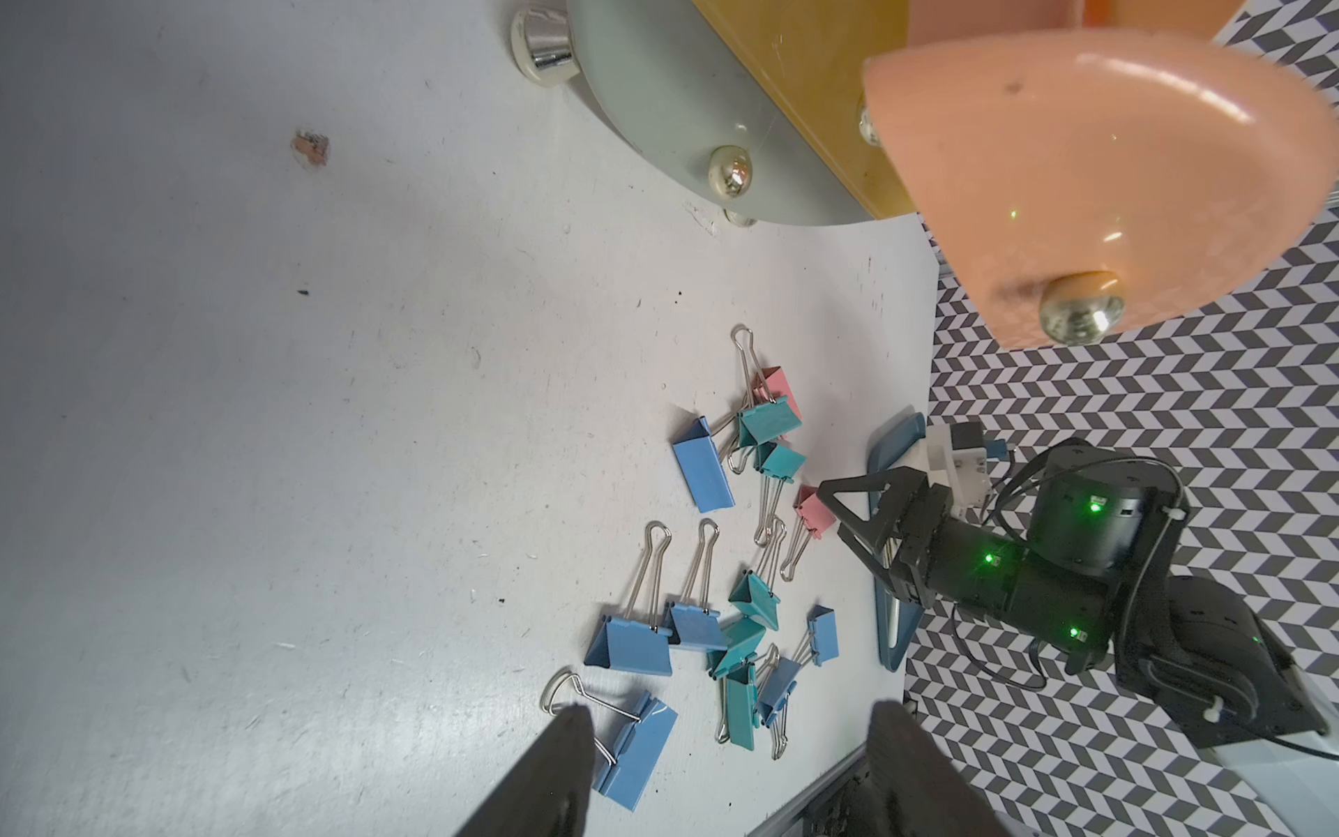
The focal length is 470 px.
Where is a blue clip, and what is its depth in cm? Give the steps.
Position in the image: (694, 448)
Edges: (688, 430), (716, 509)
Apparent size = √((716 − 688)² + (509 − 430)²) = 84 px
Actual size ≈ 5.5 cm
Depth = focal length × actual size ÷ apparent size = 470 × 5.5 ÷ 84 = 30.8 cm
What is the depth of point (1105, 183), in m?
0.098
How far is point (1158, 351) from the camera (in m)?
0.678
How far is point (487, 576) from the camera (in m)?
0.207
